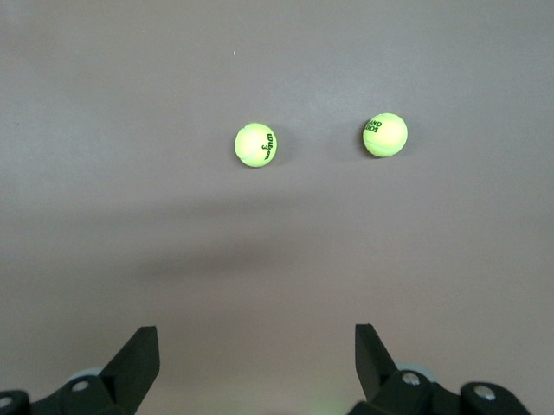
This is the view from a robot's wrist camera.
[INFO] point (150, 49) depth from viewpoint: 54.8 centimetres
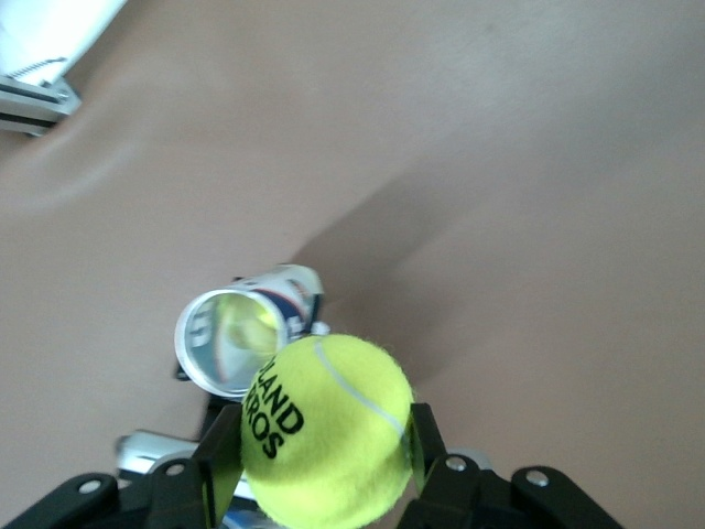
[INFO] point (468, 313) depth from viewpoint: 49.6 centimetres
